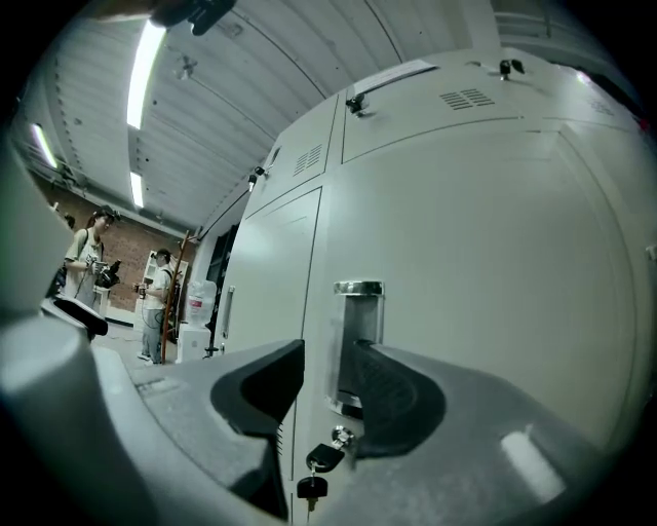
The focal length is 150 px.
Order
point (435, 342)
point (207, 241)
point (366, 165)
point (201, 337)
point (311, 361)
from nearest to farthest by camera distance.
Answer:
point (435, 342) < point (311, 361) < point (366, 165) < point (201, 337) < point (207, 241)

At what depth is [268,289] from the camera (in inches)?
8.53

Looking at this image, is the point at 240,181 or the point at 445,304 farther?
the point at 240,181

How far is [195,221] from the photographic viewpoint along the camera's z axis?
3235mm

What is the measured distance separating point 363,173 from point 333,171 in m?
0.060

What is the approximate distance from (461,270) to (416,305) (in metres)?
0.042

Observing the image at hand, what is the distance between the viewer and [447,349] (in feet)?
0.271

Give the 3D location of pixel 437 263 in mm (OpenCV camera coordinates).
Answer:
(82, 0, 104)

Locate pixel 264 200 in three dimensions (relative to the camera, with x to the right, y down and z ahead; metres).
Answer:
(-0.152, -0.147, 0.331)

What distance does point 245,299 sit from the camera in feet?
0.816

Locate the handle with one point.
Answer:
(357, 327)

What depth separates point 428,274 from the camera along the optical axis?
10.6 cm

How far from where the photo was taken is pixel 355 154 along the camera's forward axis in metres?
0.197

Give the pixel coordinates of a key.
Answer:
(320, 456)

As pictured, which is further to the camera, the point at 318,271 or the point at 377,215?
the point at 318,271

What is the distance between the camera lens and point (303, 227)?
8.28 inches

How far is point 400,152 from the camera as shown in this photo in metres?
0.152

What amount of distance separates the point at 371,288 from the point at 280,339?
129 millimetres

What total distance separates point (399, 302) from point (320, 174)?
0.222 meters
